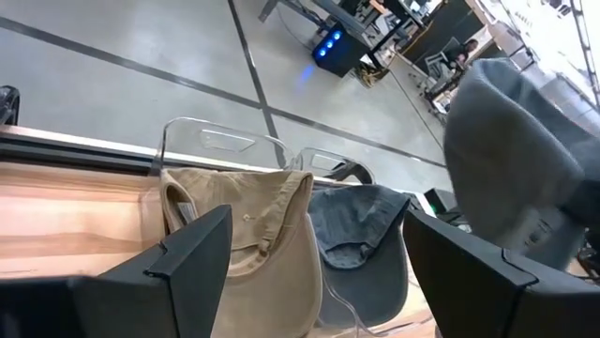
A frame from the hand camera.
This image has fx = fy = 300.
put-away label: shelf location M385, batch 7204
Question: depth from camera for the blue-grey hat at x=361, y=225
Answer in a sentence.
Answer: It's roughly 19 in from the lens.

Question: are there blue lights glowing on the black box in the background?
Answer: yes, the black box on the floor has blue lights on it.

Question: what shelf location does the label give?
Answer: the shelf location is M385.

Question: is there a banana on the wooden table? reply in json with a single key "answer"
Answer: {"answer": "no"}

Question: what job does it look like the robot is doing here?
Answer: it seems to be sorting or stacking caps into clear holders.

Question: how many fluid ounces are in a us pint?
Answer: 16 fluid ounces

